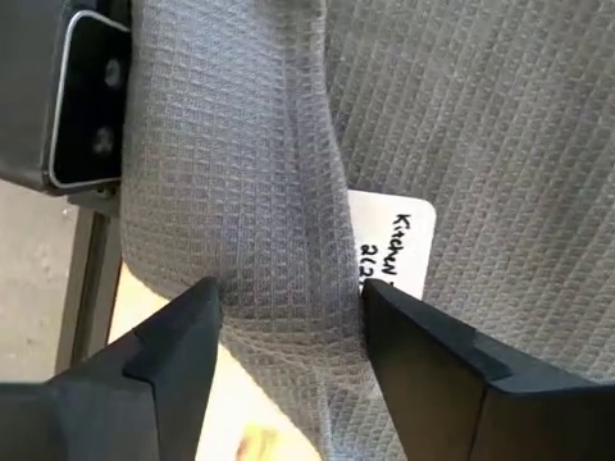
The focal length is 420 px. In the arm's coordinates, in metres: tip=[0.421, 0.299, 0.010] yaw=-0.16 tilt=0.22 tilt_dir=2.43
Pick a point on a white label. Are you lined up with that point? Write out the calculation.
White label: at (391, 219)
Spot straight below the gripper: (303, 302)
Gap right in the image ~ 0.024 m
Gap up in the image ~ 0.018 m
Image right, in the arm's axes = (cos(yaw), sin(yaw)) = (cos(-0.16), sin(-0.16)) = (0.987, -0.159)
Image up, in the arm's axes = (-sin(yaw), cos(yaw)) = (0.159, 0.987)
Move = gap right * image right + gap up * image up = 0.024 * (0.987, -0.159) + 0.018 * (0.159, 0.987) = (0.027, 0.014) m
Goal = tip + move = (0.421, 0.299) + (0.027, 0.014) = (0.448, 0.313) m
Length of the move = sqrt(0.027**2 + 0.014**2) = 0.030 m
Lined up (within 0.02 m)? 0.030 >= 0.02, so no
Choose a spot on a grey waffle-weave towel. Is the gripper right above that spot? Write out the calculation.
Grey waffle-weave towel: at (486, 106)
Spot straight below the gripper: (303, 302)
Gap right in the image ~ 0.049 m
Gap up in the image ~ 0.052 m
Image right, in the arm's axes = (cos(yaw), sin(yaw)) = (cos(-0.16), sin(-0.16)) = (0.987, -0.159)
Image up, in the arm's axes = (-sin(yaw), cos(yaw)) = (0.159, 0.987)
Move = gap right * image right + gap up * image up = 0.049 * (0.987, -0.159) + 0.052 * (0.159, 0.987) = (0.057, 0.044) m
Goal = tip + move = (0.421, 0.299) + (0.057, 0.044) = (0.478, 0.343) m
Length of the move = sqrt(0.057**2 + 0.044**2) = 0.072 m
Lined up (within 0.02 m)? 0.072 >= 0.02, so no
